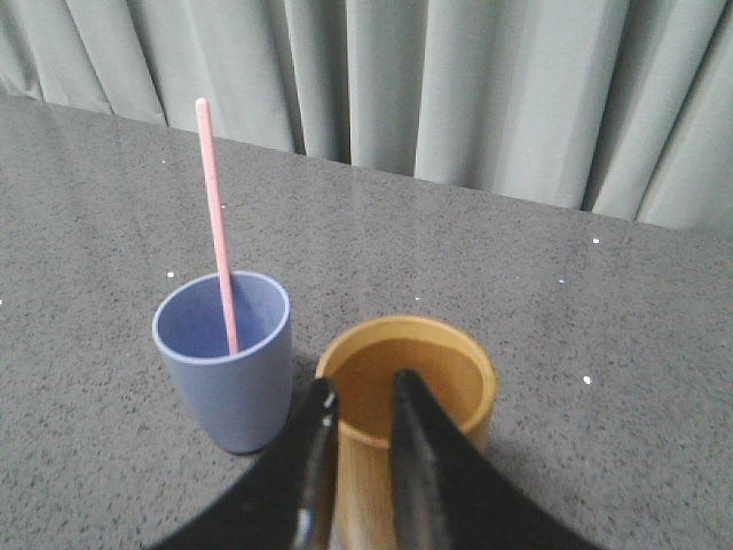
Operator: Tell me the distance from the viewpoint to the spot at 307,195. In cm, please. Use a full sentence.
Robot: The range from the camera to the spot at 307,195 is 63cm.
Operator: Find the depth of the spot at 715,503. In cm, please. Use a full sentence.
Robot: The spot at 715,503 lies at roughly 34cm from the camera.
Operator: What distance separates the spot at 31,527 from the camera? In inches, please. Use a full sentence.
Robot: The spot at 31,527 appears at a camera distance of 13in.
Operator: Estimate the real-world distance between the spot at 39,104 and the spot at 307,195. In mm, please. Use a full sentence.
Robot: The estimated distance from the spot at 307,195 to the spot at 39,104 is 497mm.
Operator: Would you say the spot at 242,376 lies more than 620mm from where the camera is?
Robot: No
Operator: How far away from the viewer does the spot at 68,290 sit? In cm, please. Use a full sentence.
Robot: The spot at 68,290 lies at roughly 51cm from the camera.
